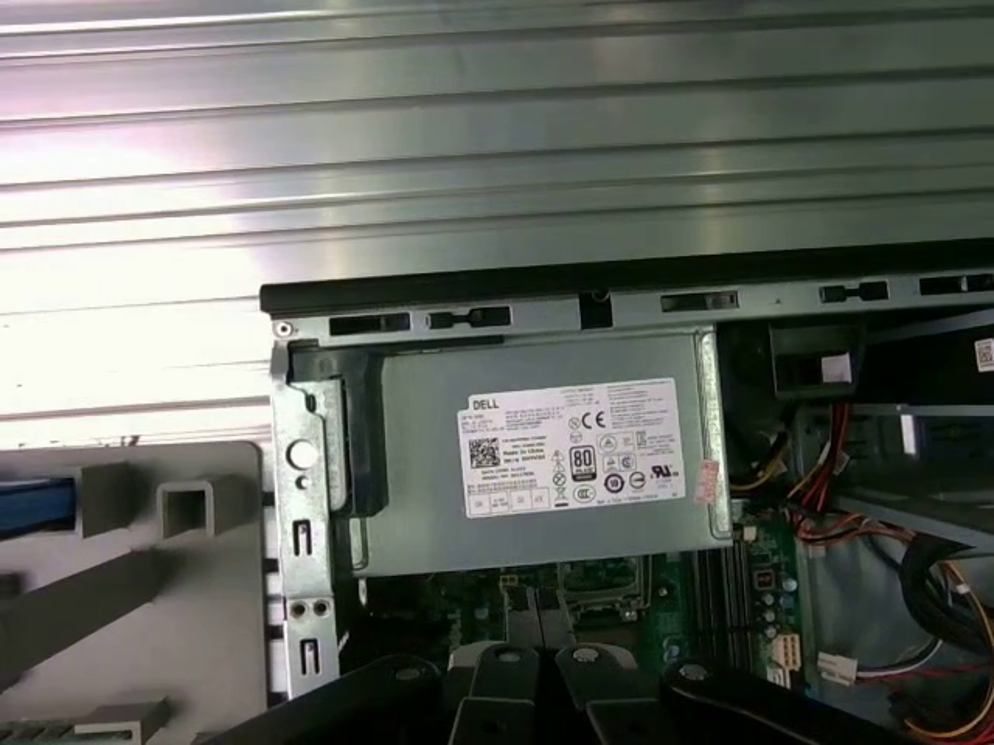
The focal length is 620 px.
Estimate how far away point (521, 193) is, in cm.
38.1
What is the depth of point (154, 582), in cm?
35.7
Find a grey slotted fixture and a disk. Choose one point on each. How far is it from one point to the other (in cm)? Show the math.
Grey slotted fixture: pixel (173, 526), depth ≈ 32.8 cm
Disk: pixel (30, 505), depth ≈ 29.4 cm
Gap across the image ≈ 5.5 cm
Depth gap = 32.8 - 29.4 = 3.4 cm
Distance = sqrt(gap across the image^2 + depth gap^2) = sqrt(5.5^2 + 3.4^2) = 6.5 cm
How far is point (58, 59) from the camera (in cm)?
37.7
